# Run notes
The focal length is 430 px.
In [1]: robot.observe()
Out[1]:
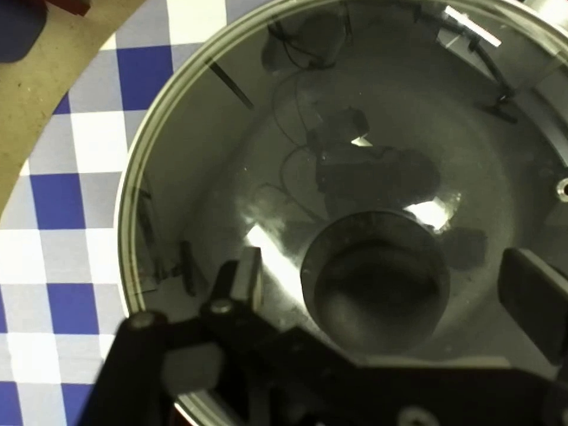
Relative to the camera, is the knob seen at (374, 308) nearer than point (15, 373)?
Yep
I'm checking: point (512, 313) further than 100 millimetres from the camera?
Yep
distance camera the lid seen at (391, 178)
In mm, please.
Somewhere near 291 millimetres.
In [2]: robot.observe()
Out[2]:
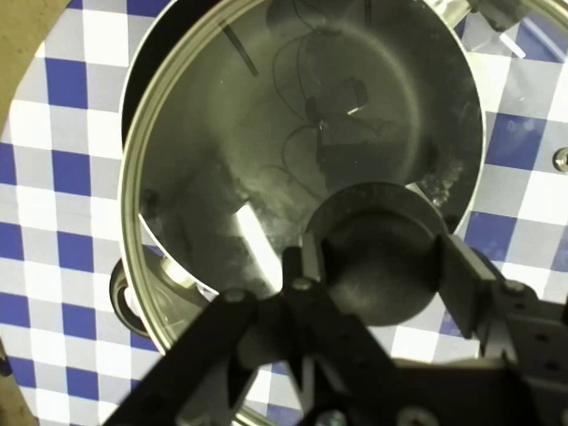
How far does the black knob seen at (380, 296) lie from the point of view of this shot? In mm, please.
About 161 millimetres from the camera.
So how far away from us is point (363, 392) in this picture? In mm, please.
79 millimetres or so.
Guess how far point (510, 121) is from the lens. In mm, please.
Maybe 356 millimetres.
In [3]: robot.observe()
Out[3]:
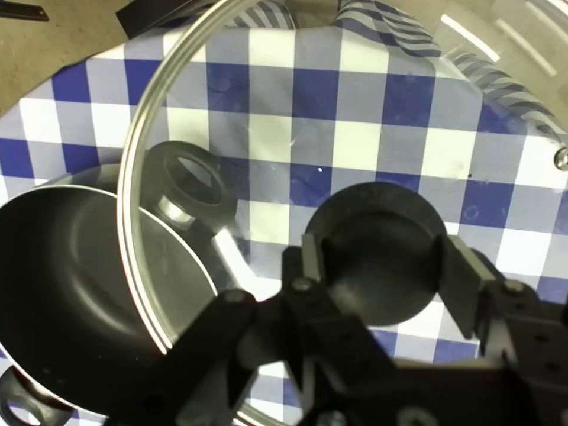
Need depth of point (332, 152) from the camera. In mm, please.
Roughly 401 millimetres.
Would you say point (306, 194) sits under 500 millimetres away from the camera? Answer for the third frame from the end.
Yep
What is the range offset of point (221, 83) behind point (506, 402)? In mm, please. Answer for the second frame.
My estimate is 130 millimetres.
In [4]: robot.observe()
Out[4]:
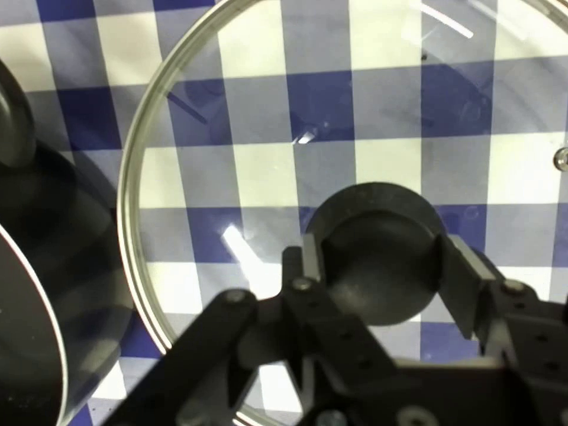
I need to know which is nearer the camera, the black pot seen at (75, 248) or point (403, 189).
It looks like point (403, 189) is nearer.
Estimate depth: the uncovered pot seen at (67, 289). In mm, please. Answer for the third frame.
509 millimetres.
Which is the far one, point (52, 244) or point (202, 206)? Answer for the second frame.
Point (52, 244) is further.
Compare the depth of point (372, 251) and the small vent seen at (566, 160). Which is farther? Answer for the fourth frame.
The more distant is the small vent seen at (566, 160).
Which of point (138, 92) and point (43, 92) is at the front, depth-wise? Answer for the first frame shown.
Going with point (138, 92).
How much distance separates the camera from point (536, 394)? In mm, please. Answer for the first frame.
That's 86 millimetres.
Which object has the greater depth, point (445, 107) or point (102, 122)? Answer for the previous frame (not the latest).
Point (102, 122) is the farther one.
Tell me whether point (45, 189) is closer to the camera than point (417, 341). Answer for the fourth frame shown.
Yep
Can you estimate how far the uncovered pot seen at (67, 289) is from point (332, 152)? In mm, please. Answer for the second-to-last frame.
I get 346 millimetres.
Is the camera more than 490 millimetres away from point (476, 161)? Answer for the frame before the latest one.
Nope
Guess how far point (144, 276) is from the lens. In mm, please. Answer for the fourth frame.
About 229 millimetres.
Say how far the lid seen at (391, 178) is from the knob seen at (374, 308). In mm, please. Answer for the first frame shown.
Approximately 152 millimetres.
